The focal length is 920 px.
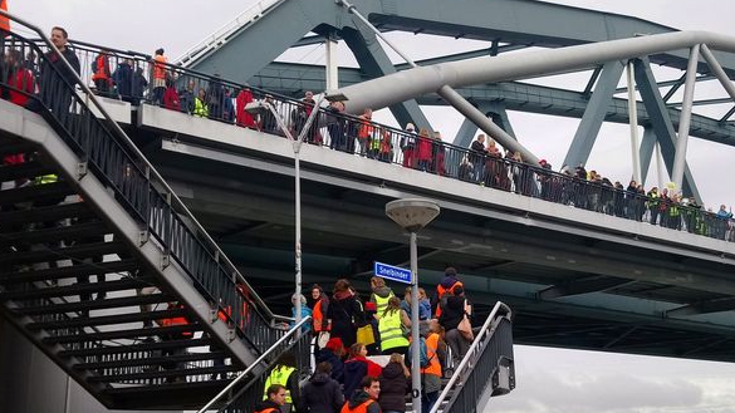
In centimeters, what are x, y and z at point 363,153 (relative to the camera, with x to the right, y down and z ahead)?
(-5, -99, 1773)

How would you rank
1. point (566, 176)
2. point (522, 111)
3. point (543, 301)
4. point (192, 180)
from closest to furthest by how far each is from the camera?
point (192, 180)
point (566, 176)
point (543, 301)
point (522, 111)

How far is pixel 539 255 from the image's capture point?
71.3 ft

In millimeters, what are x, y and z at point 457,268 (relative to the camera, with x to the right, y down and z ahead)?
(2322, 1576, 23505)

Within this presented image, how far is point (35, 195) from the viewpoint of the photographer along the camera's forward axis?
10.7 meters

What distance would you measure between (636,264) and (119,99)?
1429 cm

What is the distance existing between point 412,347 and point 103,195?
13.0 feet

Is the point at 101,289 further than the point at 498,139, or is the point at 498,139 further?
the point at 498,139

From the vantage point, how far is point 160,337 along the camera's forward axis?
43.5ft

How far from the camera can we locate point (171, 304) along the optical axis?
12602 mm

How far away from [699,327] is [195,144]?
71.3 feet

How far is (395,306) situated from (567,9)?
23726mm

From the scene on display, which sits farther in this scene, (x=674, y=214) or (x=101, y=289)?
(x=674, y=214)

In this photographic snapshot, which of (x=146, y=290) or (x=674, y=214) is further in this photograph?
(x=674, y=214)

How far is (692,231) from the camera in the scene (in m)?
23.8

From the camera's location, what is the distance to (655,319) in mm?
29385

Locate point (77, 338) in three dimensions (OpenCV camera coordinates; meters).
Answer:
(-4.08, 1.88, 13.40)

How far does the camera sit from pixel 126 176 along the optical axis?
11565 millimetres

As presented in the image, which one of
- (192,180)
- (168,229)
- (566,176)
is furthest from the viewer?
(566,176)

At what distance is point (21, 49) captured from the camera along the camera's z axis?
10457 mm

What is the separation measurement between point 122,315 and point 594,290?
1559 centimetres

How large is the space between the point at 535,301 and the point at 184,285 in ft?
52.0

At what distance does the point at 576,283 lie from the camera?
25.0 meters
